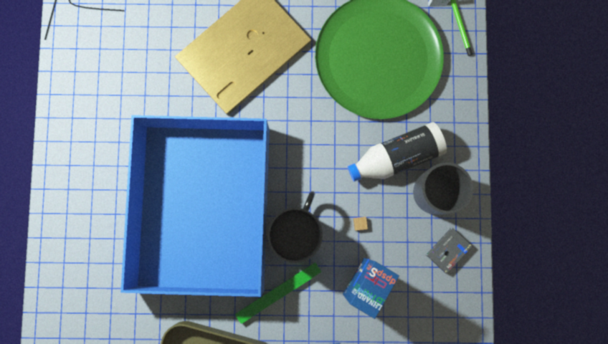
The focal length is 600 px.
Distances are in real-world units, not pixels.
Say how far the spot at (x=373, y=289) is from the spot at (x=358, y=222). 7.4 inches.
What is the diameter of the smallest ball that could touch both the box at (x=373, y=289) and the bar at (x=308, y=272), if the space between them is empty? 2.0 inches.
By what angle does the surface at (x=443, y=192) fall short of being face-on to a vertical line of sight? 0°.
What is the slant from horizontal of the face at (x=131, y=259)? 90°.
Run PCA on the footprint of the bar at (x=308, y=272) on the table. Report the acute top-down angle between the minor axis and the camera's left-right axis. 56°.
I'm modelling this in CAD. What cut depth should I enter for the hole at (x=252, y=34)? 0.2 inches.
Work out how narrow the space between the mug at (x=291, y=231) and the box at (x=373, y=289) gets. 3.1 inches.
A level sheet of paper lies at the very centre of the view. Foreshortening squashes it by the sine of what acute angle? 83°.
